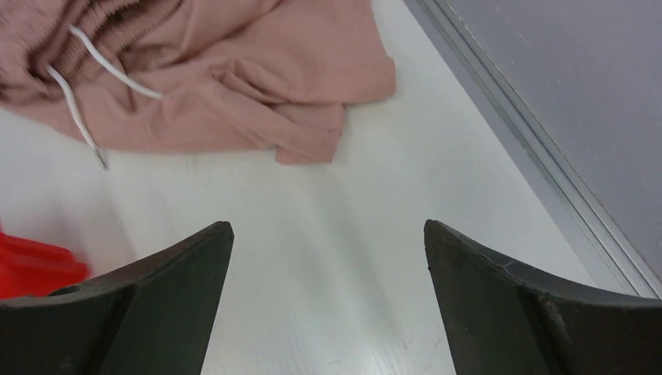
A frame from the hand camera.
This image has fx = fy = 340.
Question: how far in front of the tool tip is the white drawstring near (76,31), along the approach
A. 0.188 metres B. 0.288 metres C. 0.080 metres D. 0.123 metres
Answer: A

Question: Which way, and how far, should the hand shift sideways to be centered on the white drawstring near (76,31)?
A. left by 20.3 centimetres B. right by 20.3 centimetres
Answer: A

